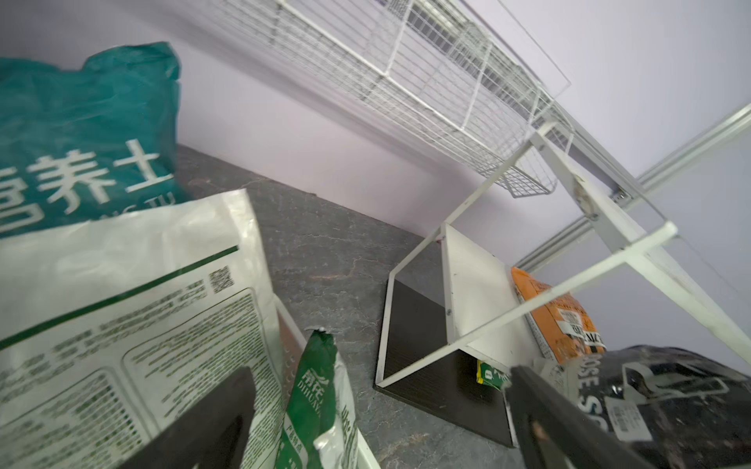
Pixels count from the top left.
**Question:** What's the hand-relative offset to the teal soil bag at pixel (87,122)? Use a full sentence.
**Answer:** The fingertips need to go 17.1 cm to the left, 7.1 cm up and 10.3 cm forward.

**Question:** Up or down in the image to point at the green packet at pixel (319,430)? Tell me briefly.
**Answer:** Down, as the camera sees it.

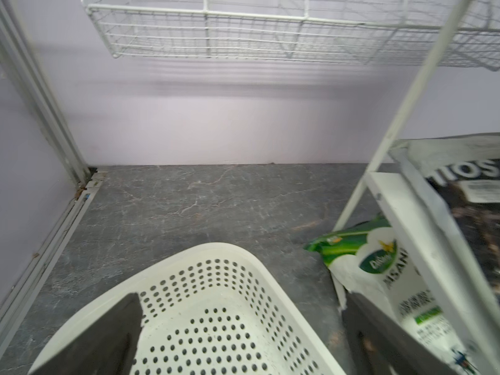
**Question:** What's the hand-relative offset to the perforated basket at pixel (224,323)? Use a full sentence.
**Answer:** The fingertips need to go 2.2 cm to the left, 19.6 cm down and 11.2 cm forward.

